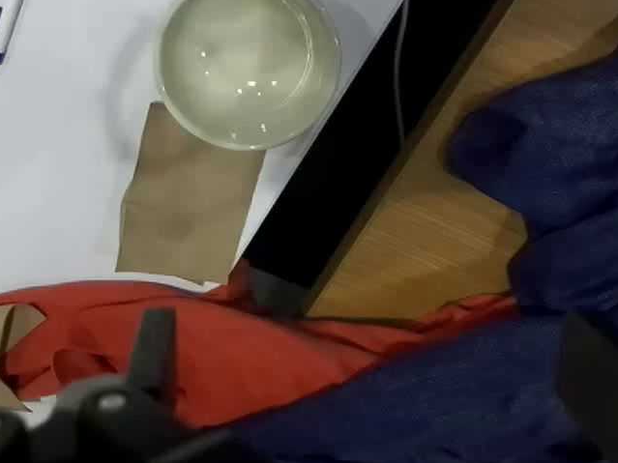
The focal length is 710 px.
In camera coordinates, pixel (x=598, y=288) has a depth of 0.631 m.
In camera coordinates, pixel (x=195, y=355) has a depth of 0.652 m.
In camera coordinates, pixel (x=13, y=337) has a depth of 0.659 m.
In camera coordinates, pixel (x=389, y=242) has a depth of 0.669 m.
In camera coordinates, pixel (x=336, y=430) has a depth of 0.648 m.
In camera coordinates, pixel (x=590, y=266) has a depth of 0.619 m.
